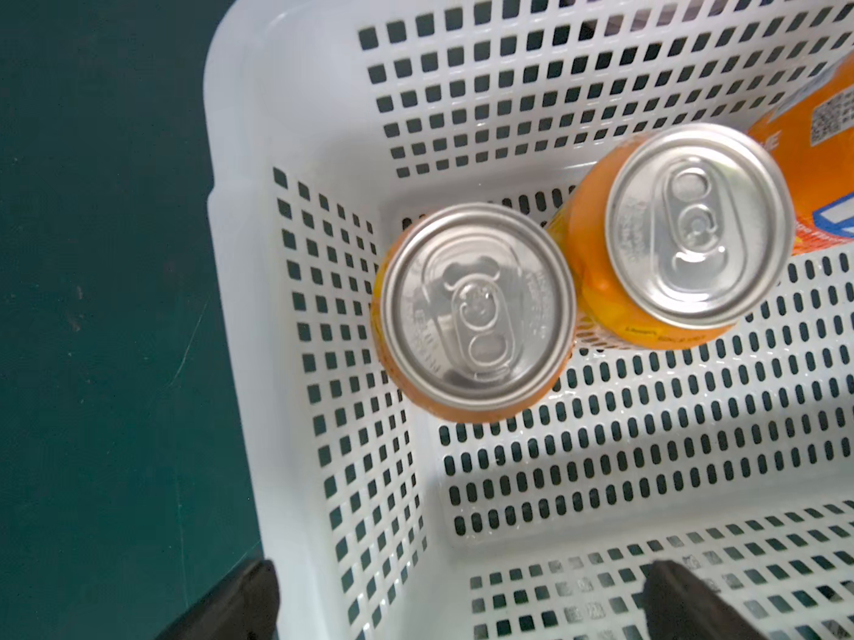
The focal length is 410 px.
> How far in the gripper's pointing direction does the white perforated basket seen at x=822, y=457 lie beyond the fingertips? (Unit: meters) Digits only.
0.116
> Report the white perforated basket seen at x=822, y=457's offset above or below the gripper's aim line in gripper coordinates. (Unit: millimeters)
64 down
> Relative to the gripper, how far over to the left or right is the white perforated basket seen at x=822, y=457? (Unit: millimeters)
202 to the right
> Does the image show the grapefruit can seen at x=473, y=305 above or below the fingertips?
above
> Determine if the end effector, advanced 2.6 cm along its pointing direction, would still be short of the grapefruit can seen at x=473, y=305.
yep
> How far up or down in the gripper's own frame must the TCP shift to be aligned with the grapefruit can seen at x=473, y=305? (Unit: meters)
0.047 up
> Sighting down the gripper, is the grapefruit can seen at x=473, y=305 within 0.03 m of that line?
nope
